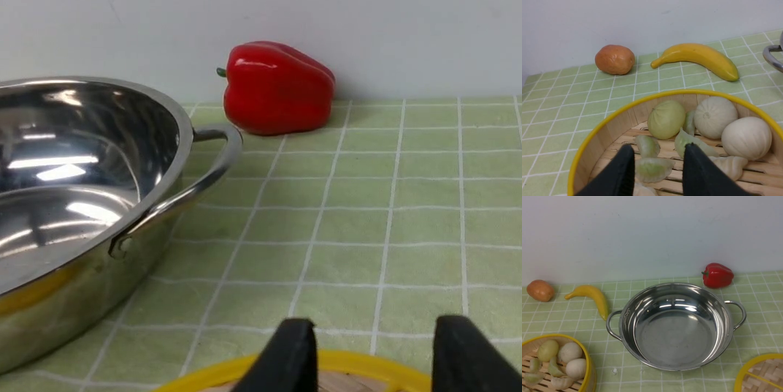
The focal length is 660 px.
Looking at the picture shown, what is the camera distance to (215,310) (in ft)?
1.217

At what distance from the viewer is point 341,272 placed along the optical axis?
37.8cm

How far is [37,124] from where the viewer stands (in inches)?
19.97

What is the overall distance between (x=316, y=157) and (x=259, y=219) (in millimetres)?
90

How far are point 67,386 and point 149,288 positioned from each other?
3.02 inches

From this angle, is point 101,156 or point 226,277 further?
point 101,156

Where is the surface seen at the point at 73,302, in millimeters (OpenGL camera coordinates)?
(-91, -53, -343)

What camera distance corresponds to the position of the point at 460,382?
0.297 ft

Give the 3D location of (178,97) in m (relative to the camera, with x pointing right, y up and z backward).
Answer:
(-0.076, 0.091, -0.632)

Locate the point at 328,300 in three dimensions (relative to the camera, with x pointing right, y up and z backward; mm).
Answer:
(37, -57, -359)

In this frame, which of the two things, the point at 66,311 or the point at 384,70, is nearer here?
the point at 66,311

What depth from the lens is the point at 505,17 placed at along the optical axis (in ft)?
1.670

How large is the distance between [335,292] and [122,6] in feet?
1.154

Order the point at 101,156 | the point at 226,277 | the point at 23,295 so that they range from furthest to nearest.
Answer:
the point at 101,156 > the point at 226,277 > the point at 23,295

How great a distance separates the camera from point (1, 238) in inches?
18.78

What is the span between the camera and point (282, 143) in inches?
21.37

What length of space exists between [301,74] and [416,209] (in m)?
0.164

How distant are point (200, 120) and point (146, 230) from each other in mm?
245

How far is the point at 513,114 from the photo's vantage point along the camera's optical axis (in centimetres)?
51.2

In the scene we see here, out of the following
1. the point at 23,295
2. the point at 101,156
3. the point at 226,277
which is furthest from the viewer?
the point at 101,156

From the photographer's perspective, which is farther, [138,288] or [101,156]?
[101,156]

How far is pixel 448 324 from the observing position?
0.107 metres

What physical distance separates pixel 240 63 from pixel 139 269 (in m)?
0.208
